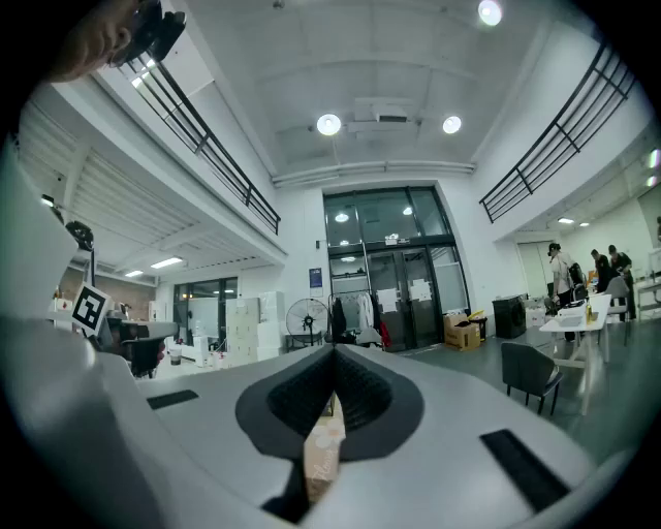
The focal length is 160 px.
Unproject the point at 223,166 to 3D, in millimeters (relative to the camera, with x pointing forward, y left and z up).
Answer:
(2011, 1847, 1694)

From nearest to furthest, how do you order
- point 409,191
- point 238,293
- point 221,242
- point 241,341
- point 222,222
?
point 222,222 < point 221,242 < point 241,341 < point 238,293 < point 409,191

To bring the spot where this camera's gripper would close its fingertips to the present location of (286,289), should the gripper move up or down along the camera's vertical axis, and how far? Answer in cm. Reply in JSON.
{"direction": "down", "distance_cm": 45.0}

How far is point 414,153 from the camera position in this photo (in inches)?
158.45

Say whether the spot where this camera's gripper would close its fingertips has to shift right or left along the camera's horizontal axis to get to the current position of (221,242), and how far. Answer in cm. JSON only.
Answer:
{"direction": "left", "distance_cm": 224.8}

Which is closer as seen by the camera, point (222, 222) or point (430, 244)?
point (222, 222)

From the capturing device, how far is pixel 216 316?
13.234ft

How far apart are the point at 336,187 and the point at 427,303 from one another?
395.0 centimetres

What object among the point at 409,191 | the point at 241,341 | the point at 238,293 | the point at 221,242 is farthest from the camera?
the point at 409,191

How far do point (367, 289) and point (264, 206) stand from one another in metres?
3.139

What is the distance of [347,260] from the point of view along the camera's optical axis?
12.921ft

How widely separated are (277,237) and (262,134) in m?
2.666

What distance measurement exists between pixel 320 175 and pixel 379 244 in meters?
2.497

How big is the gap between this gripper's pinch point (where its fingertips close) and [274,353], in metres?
3.432

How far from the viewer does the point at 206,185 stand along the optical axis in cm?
141.0

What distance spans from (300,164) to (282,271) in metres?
3.366

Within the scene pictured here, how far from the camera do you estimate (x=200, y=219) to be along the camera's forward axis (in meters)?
1.597

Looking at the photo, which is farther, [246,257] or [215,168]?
[246,257]

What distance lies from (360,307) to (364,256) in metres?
1.346

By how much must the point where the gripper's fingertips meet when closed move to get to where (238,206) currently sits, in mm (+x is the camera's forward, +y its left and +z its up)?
(1852, 1382, 953)

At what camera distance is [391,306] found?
3.559 meters

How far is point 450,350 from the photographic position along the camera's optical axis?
8.575ft

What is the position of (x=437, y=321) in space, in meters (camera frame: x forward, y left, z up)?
(3.344, -2.521, -1.307)

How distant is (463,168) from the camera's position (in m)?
3.627

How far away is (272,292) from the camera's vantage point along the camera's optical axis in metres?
3.277

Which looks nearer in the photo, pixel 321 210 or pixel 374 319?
pixel 374 319

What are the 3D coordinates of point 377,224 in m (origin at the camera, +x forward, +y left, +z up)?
(4.150, -1.179, 1.210)
